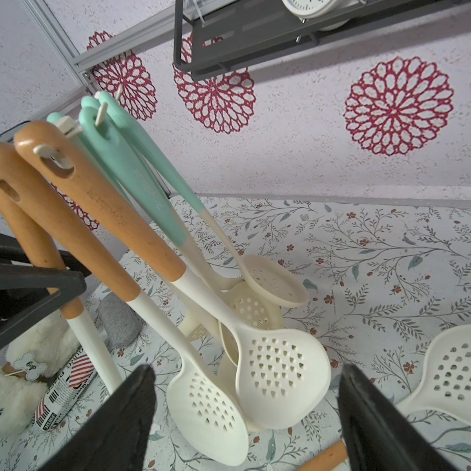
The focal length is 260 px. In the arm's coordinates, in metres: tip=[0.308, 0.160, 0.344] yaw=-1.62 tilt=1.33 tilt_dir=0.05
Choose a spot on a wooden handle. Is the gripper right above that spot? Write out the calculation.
Wooden handle: pixel (331, 457)
Where the gripper would land: below the picture
Error right in the picture ≈ -0.017 m
Error up in the picture ≈ 0.032 m
Picture right, in the arm's axes = (cos(yaw), sin(yaw)) = (cos(-1.62), sin(-1.62)) = (-0.049, -0.999)
Picture up, in the arm's axes = (-sin(yaw), cos(yaw)) = (0.999, -0.049)
Move = error right × picture right + error up × picture up = -0.017 × (-0.049, -0.999) + 0.032 × (0.999, -0.049) = (0.033, 0.015) m
Target = tip + move = (0.308, 0.160) + (0.033, 0.015) = (0.341, 0.175) m
Distance to move = √(0.033² + 0.015²) = 0.036 m
Lined up (within 0.02 m)? 0.036 ≥ 0.02, so no
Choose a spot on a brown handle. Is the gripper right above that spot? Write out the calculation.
Brown handle: pixel (80, 182)
Where the gripper would land: below the picture
Error right in the picture ≈ -0.081 m
Error up in the picture ≈ 0.090 m
Picture right, in the arm's axes = (cos(yaw), sin(yaw)) = (cos(-1.62), sin(-1.62)) = (-0.049, -0.999)
Picture up, in the arm's axes = (-sin(yaw), cos(yaw)) = (0.999, -0.049)
Move = error right × picture right + error up × picture up = -0.081 × (-0.049, -0.999) + 0.090 × (0.999, -0.049) = (0.094, 0.077) m
Target = tip + move = (0.308, 0.160) + (0.094, 0.077) = (0.402, 0.237) m
Distance to move = √(0.094² + 0.077²) = 0.122 m
Lined up (within 0.02 m)? 0.122 ≥ 0.02, so no
